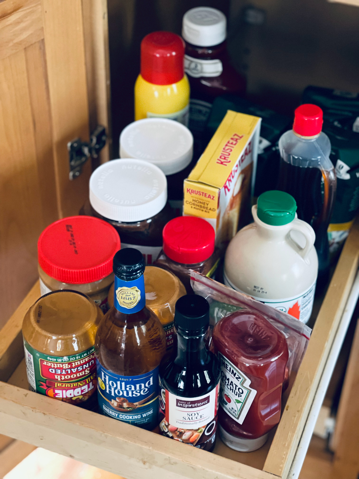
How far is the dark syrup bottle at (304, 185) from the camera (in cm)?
77.6
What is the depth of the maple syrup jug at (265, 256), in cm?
68.6
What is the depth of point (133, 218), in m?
0.774
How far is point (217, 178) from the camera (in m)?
0.768
